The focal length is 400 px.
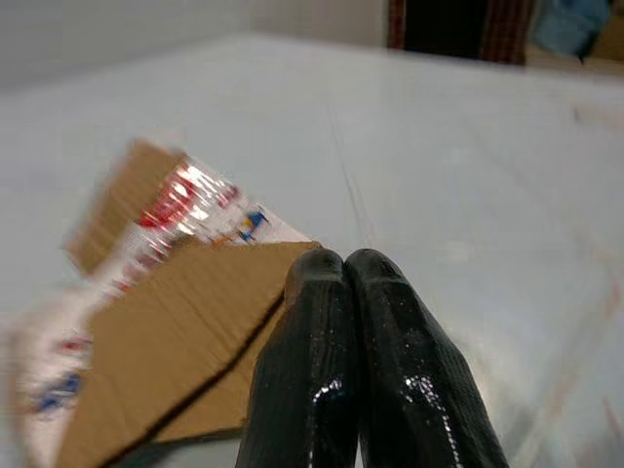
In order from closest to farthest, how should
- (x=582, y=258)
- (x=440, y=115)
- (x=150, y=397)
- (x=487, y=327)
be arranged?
(x=150, y=397), (x=487, y=327), (x=582, y=258), (x=440, y=115)

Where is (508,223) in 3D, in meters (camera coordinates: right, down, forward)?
(0.103, -0.006, 0.206)

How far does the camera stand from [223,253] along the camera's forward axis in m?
0.152

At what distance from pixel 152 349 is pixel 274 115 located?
27.5 cm

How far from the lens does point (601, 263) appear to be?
0.179 m

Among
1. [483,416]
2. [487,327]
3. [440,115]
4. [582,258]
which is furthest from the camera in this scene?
[440,115]

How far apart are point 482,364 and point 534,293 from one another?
0.155 ft

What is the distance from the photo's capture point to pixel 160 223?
0.558 ft

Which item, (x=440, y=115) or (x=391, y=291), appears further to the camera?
(x=440, y=115)

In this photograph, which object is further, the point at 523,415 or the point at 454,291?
the point at 454,291

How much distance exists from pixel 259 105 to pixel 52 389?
0.313 meters

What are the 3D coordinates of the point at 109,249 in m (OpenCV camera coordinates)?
(-0.092, 0.006, 0.179)

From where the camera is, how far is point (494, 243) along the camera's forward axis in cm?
19.5

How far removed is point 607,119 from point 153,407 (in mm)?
362

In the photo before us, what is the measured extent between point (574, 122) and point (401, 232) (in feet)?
0.669

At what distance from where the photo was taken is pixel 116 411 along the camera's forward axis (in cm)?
12.0

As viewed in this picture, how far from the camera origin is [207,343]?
0.128 meters

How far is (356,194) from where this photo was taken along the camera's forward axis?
0.786 ft

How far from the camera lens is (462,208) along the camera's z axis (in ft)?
0.724

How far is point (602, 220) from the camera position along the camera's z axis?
204 millimetres

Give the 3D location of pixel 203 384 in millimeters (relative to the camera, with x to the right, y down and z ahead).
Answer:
(-33, 46, 121)

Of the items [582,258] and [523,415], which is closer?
[523,415]

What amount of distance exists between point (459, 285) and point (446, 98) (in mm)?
252
